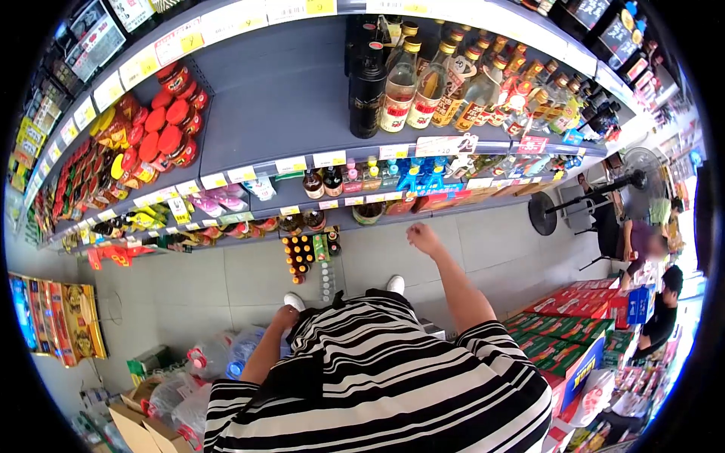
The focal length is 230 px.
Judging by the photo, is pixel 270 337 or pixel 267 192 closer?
pixel 270 337

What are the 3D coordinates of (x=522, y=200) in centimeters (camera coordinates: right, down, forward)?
(119.4, -13.6, 139.2)

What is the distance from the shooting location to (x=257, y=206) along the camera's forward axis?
2.850ft

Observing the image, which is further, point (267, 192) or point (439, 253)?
point (267, 192)

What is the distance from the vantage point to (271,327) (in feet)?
1.66

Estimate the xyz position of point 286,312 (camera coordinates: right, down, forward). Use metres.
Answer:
(-0.208, 0.271, 0.610)

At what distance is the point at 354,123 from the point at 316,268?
0.99m

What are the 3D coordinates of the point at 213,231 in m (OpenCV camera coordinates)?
(-0.764, 0.062, 1.047)

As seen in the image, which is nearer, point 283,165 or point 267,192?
point 283,165

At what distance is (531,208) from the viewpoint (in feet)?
4.83

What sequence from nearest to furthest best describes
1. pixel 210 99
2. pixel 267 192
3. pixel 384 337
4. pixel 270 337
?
pixel 384 337 < pixel 270 337 < pixel 210 99 < pixel 267 192

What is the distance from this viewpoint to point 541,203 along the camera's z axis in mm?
1485

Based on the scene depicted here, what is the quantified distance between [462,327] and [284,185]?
2.579ft

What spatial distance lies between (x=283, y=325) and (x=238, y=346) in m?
0.66

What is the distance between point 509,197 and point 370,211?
106.8cm

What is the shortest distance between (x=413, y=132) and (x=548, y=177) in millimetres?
1055

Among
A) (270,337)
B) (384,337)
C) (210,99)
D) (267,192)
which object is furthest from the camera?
(267,192)

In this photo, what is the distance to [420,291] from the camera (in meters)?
1.47

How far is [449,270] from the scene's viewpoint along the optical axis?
48.0 cm

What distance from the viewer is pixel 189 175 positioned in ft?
1.61

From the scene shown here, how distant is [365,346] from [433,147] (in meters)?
0.48

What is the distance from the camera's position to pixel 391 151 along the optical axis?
54.5cm

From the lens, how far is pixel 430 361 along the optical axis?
0.23 m
